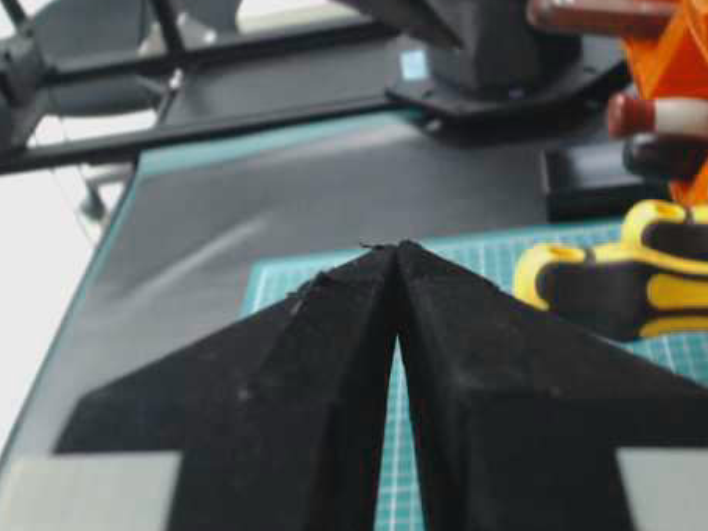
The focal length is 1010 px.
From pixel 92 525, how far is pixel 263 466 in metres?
0.012

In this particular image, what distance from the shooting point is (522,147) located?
705mm

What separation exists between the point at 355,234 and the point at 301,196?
6.8cm

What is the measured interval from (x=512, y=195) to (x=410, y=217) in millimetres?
69

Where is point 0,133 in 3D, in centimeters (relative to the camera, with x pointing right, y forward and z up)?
(-29.2, 84.2, 11.0)

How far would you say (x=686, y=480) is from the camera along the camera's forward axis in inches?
2.70

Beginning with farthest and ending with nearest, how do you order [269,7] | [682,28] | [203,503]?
[269,7], [682,28], [203,503]

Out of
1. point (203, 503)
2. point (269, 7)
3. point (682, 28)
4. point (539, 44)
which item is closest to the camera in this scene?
point (203, 503)

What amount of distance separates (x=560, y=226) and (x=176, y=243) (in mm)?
262

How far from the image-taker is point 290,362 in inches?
3.61

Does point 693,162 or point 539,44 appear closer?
point 693,162

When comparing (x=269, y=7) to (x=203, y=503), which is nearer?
(x=203, y=503)

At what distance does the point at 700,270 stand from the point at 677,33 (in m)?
0.160

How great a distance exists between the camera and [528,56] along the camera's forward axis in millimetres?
731

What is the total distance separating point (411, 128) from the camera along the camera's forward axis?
2.483ft

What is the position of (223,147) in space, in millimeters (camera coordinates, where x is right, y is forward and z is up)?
(-102, 790, 92)

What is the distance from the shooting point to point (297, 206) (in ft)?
2.314

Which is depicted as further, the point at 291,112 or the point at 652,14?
the point at 291,112

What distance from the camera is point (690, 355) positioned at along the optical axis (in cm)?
52.4

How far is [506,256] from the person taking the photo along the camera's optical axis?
0.606 m

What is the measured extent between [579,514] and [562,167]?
1.978 feet

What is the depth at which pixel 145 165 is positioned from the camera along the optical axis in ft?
2.596

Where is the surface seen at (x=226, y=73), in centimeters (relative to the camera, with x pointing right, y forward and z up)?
(-11.5, 90.8, 17.2)
